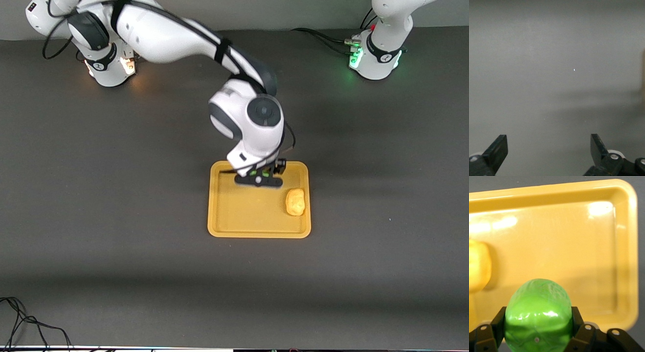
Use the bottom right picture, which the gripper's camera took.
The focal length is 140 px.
Prompt: Camera-to-green apple near (537, 297) range?
Response: Somewhere near 12.4 centimeters.

Prompt: What is the distance between the camera and the tray floor near (575, 249)?
Response: About 27.6 centimeters from the camera.

Prompt: Which is nearer to the camera, would you say: the spot at pixel (471, 344) or the spot at pixel (604, 320)?
Response: The spot at pixel (471, 344) sits closer.

Prompt: Work out how far the spot at pixel (495, 262) is from the camera's viewpoint.
Response: Its depth is about 26.8 centimeters.

Prompt: Could you tell me how far apart the tray floor near (575, 249) and the spot at pixel (551, 322) really are?
Response: Just about 18.1 centimeters.

Prompt: Out of the spot at pixel (551, 322) and the spot at pixel (601, 185), which one is the farther away?
Response: The spot at pixel (601, 185) is the farther one.

